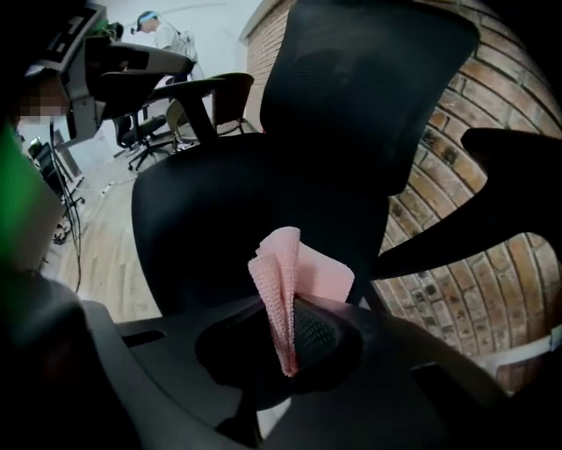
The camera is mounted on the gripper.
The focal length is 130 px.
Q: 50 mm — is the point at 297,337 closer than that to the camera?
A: no
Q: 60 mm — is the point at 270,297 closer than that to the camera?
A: no
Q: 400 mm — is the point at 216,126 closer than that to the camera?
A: no
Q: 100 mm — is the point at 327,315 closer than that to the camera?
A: yes
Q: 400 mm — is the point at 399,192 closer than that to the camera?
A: yes
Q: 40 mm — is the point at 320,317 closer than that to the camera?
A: no
